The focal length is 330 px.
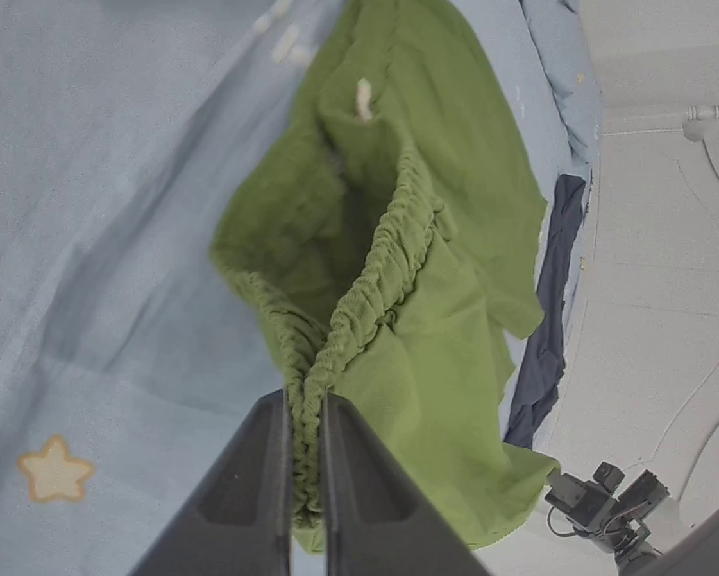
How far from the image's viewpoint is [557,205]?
62.7 centimetres

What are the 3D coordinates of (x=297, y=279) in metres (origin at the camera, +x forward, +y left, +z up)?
(0.161, 0.030, 0.004)

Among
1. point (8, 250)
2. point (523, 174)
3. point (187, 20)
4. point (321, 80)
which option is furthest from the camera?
point (523, 174)

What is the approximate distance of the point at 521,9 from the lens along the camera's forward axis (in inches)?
17.60

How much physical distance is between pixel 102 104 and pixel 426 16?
239 mm

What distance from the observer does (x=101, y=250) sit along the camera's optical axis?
105 mm

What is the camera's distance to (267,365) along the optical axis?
179 mm

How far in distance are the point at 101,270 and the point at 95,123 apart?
0.193 feet

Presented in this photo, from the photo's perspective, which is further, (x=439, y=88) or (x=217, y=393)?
(x=439, y=88)

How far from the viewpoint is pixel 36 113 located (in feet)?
0.24

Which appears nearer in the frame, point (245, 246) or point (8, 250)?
point (8, 250)

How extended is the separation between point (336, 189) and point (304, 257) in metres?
0.04

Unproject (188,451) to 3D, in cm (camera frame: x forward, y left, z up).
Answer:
(15.3, 8.4, -8.8)

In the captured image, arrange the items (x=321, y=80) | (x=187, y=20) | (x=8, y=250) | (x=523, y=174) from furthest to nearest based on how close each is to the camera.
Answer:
1. (x=523, y=174)
2. (x=321, y=80)
3. (x=187, y=20)
4. (x=8, y=250)

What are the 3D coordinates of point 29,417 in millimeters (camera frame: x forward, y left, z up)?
(94, 130, -61)

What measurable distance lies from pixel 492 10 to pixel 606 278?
0.90 metres

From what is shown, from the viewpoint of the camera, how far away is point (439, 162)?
22.5cm

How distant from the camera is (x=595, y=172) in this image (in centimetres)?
107.0

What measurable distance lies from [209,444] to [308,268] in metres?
0.11

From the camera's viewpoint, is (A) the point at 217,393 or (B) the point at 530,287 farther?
(B) the point at 530,287

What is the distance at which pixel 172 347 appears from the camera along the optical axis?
137 mm

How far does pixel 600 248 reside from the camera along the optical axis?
98.4cm

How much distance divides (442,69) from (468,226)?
131mm
